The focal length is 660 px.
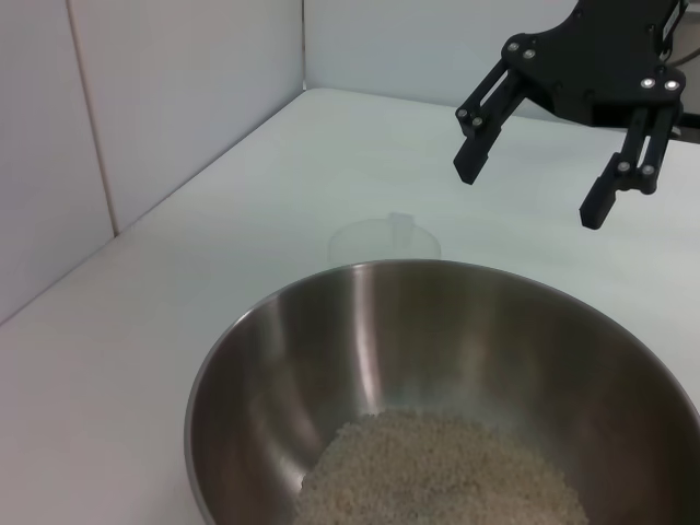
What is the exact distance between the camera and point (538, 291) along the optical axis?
36.3 cm

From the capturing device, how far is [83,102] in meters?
0.492

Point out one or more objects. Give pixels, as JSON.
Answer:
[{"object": "clear plastic grain cup", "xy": [386, 237]}]

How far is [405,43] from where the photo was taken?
0.792 metres

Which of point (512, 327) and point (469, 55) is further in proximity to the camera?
point (469, 55)

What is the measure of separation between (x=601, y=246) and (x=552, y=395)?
23.8 cm

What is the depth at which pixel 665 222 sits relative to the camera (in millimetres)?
592

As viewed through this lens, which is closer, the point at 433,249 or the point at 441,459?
the point at 441,459

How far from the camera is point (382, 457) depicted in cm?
37.0

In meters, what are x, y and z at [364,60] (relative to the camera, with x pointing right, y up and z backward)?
(0.027, 0.252, -0.823)

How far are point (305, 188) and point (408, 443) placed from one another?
0.324 m

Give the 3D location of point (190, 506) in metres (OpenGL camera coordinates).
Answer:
(-0.080, -0.127, -0.353)

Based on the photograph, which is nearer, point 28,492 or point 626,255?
point 28,492

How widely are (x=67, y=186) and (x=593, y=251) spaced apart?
1.370ft

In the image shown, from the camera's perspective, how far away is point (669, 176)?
0.664m

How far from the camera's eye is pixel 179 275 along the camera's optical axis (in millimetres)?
522

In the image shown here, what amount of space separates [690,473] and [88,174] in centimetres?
44.2

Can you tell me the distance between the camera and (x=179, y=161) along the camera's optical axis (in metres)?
0.630
